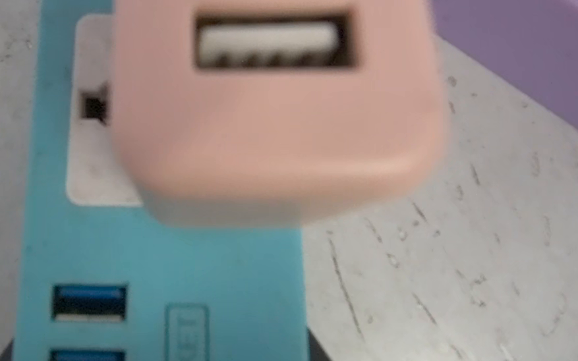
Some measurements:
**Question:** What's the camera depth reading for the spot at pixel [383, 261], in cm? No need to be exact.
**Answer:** About 12 centimetres.

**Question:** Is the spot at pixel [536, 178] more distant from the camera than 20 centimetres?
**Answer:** No

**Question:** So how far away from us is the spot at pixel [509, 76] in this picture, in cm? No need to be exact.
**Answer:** Its depth is about 13 centimetres.

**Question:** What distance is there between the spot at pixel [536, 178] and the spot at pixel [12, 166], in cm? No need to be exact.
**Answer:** Looks like 13 centimetres.

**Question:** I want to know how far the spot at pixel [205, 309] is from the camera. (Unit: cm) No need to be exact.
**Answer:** Around 8 centimetres.

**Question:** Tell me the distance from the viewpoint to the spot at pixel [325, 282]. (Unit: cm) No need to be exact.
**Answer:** Somewhere near 12 centimetres.

